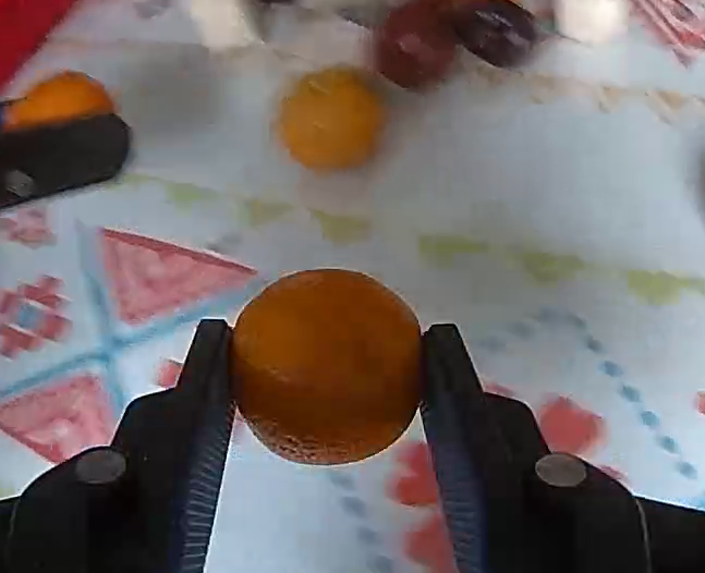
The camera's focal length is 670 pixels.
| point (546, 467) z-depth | 84 millimetres. |
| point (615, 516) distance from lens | 74 millimetres. |
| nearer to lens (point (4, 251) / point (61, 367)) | Point (61, 367). |
